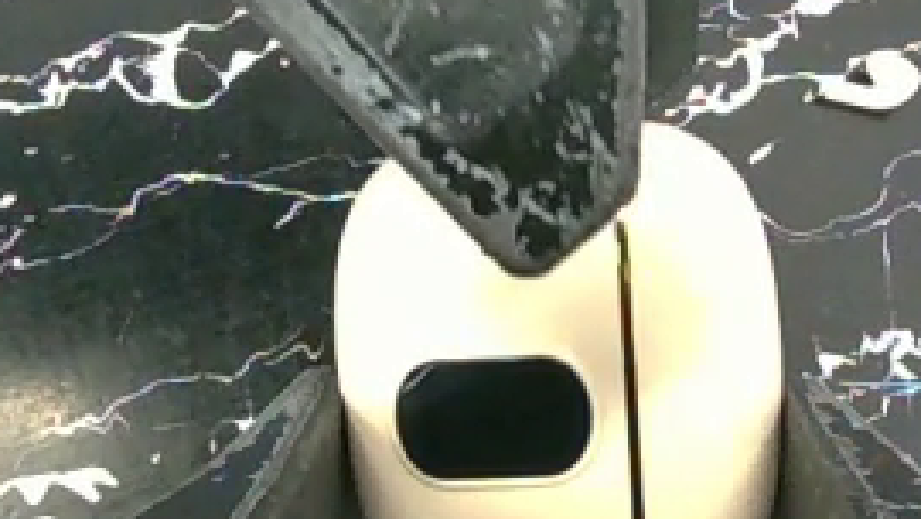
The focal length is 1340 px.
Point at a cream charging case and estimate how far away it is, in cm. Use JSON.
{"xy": [537, 503], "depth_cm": 13.0}
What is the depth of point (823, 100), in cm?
42.4
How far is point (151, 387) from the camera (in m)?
0.339
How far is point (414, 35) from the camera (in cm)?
9.7
